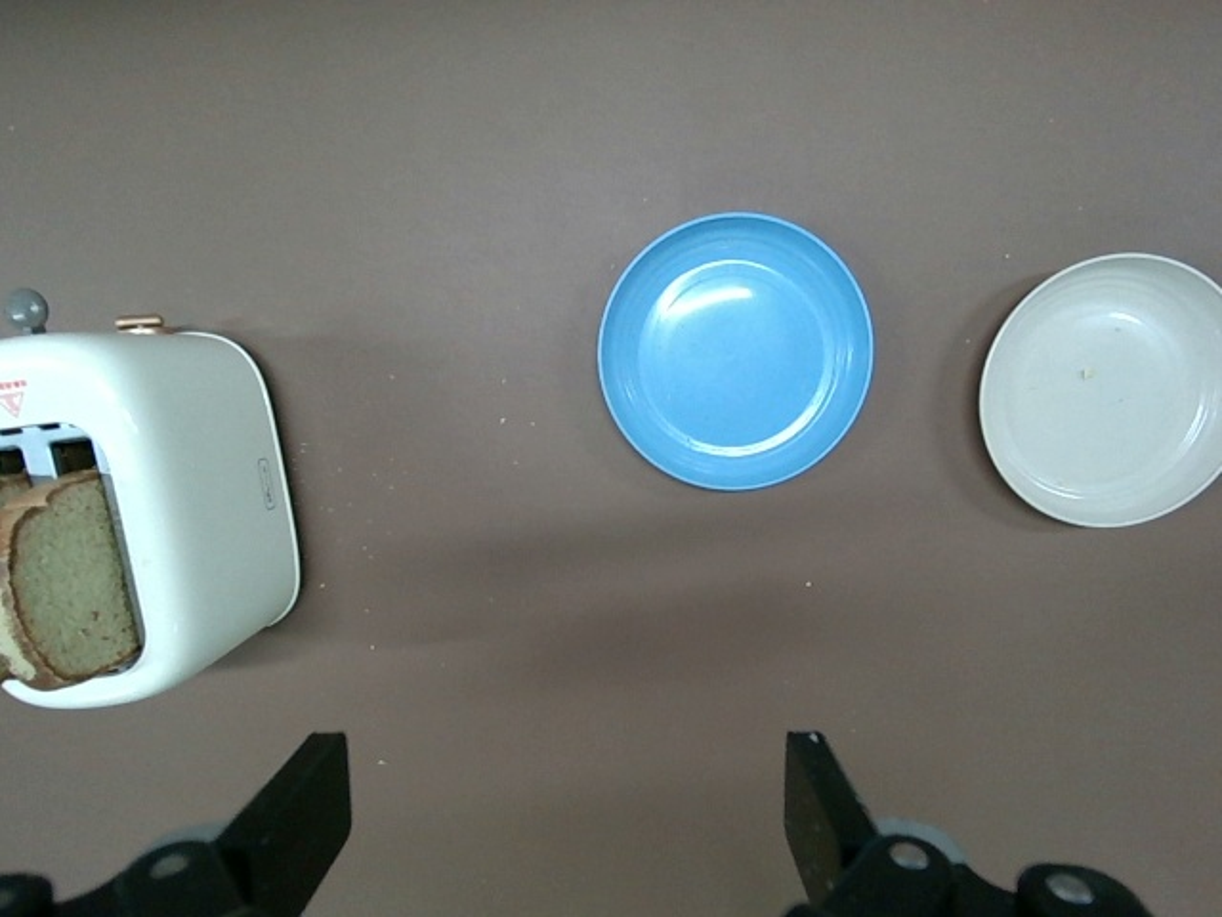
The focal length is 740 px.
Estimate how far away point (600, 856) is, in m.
0.620
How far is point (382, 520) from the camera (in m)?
0.583
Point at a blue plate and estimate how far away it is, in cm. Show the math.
Location: (737, 350)
Edge pixels: (736, 213), (736, 490)
Apparent size = 490 - 213 = 277 px
Physical size ≈ 20.0 cm
Depth = focal length * physical size / apparent size = 740 * 20.0 / 277 = 53.4 cm
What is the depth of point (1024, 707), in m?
0.592
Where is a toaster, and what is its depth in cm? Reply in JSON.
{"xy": [191, 495], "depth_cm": 44.6}
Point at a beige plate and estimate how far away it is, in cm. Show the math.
Location: (1104, 388)
Edge pixels: (1099, 256), (1099, 528)
Apparent size = 528 - 256 = 272 px
Physical size ≈ 19.8 cm
Depth = focal length * physical size / apparent size = 740 * 19.8 / 272 = 53.9 cm
